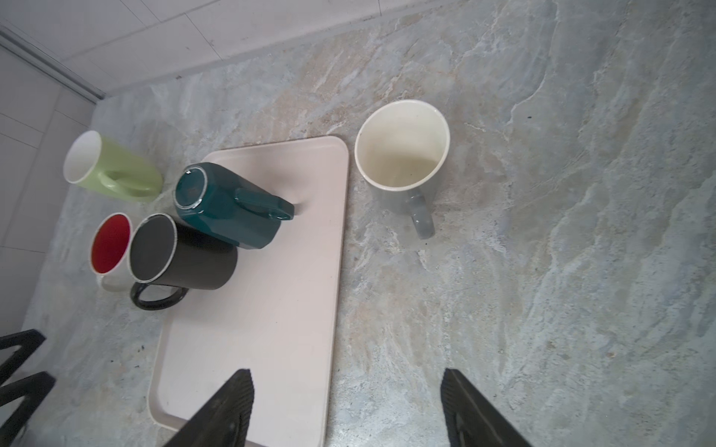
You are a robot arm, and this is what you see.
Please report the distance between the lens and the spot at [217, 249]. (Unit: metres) 0.340 m
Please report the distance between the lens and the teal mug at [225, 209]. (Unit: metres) 0.283 m
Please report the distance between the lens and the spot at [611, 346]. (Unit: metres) 0.225 m
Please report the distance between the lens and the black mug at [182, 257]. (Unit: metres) 0.297 m
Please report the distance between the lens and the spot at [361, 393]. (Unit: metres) 0.282 m
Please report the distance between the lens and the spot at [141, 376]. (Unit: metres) 0.389 m
